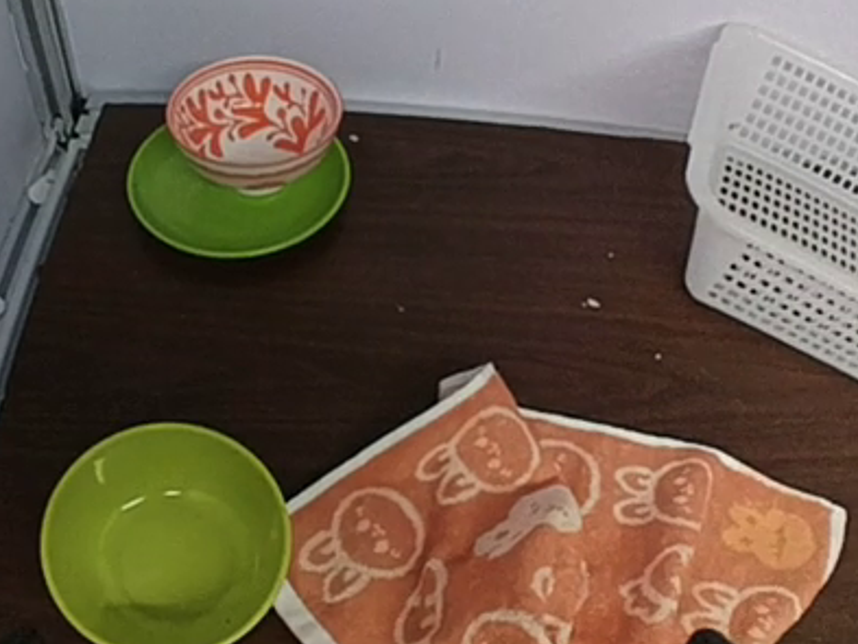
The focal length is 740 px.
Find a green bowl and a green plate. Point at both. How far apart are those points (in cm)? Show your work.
Green bowl: at (167, 525), depth ≈ 34.3 cm
Green plate: at (204, 219), depth ≈ 47.9 cm
Difference across the image ≈ 16.5 cm
Depth difference = 47.9 − 34.3 = 13.6 cm
Straight-line distance = √(difference across the image² + depth difference²) = √(16.5² + 13.6²) = 21.4 cm
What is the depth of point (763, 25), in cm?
50.5
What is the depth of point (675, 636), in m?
0.324
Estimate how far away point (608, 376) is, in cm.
43.0
